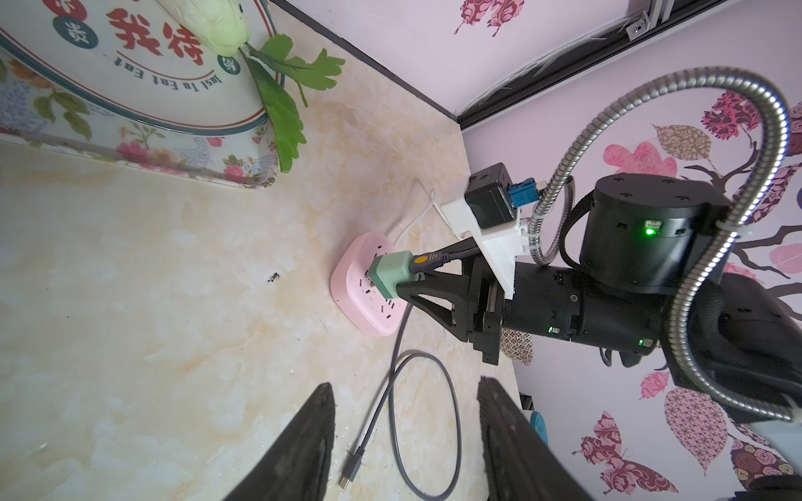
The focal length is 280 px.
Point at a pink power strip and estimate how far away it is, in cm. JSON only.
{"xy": [374, 314], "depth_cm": 30.6}
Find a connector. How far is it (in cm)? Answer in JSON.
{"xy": [355, 458], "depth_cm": 27.9}
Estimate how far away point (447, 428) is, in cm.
42.4
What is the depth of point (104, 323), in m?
0.166
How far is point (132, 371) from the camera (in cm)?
17.1
